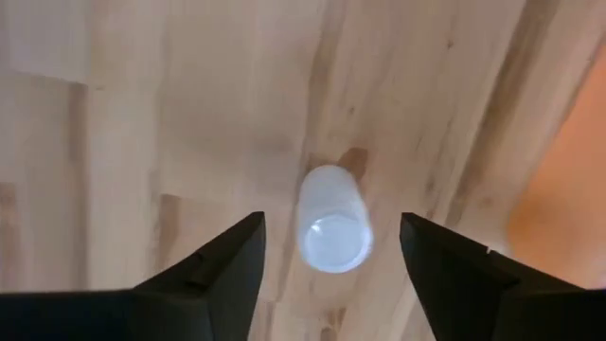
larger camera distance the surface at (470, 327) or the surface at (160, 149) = the surface at (160, 149)
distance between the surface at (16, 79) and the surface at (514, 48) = 0.275 meters
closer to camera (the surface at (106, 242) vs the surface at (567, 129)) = the surface at (567, 129)
